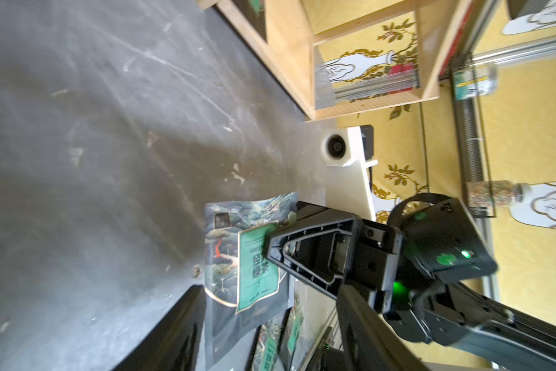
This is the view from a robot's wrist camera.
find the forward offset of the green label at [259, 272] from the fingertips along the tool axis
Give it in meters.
0.036 meters

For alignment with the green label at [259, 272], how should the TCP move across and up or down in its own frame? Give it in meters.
left 0.006 meters and down 0.028 meters

